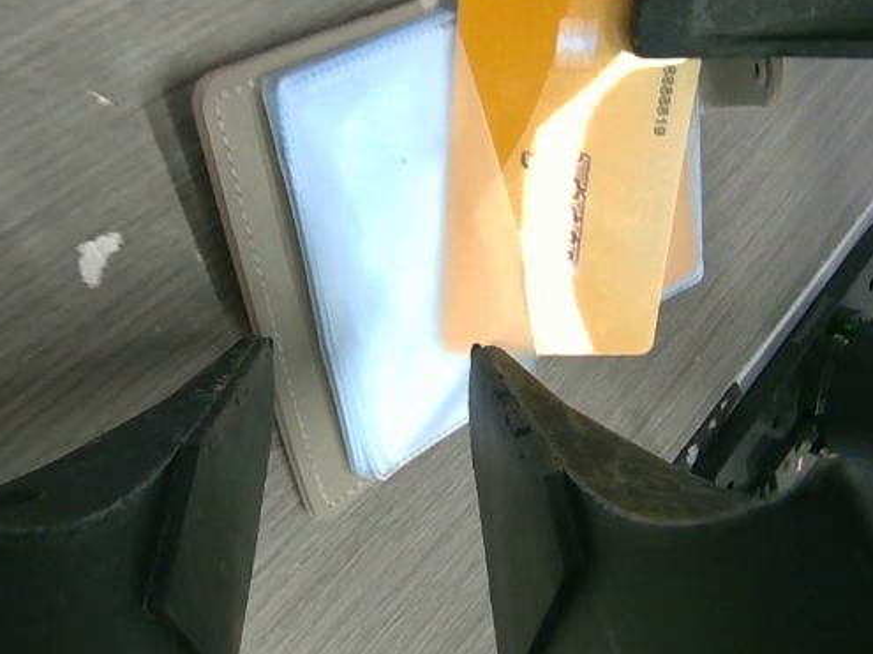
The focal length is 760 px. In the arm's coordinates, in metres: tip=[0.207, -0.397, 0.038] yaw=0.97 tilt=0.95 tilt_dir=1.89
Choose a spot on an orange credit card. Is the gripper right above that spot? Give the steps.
Orange credit card: pixel (570, 182)
Spot straight below the gripper: (330, 344)
Offset right in the picture ≈ 0.051 m
Offset up in the picture ≈ 0.032 m
Picture right, in the arm's axes = (cos(yaw), sin(yaw)) = (cos(0.97), sin(0.97)) = (0.565, 0.825)
Picture up, in the arm's axes = (-sin(yaw), cos(yaw)) = (-0.825, 0.565)
Move = offset right * picture right + offset up * picture up = 0.051 * (0.565, 0.825) + 0.032 * (-0.825, 0.565) = (0.002, 0.060) m
Target = tip + move = (0.207, -0.397) + (0.002, 0.060) = (0.209, -0.337) m
Length of the move = sqrt(0.002^2 + 0.060^2) = 0.060 m
Lined up (within 0.02 m)? 0.060 >= 0.02, so no
